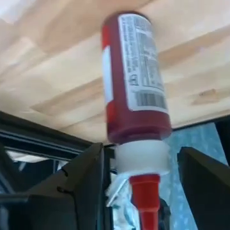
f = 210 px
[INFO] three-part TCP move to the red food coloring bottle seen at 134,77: 0 centimeters left, 4 centimeters up, 1 centimeter forward.
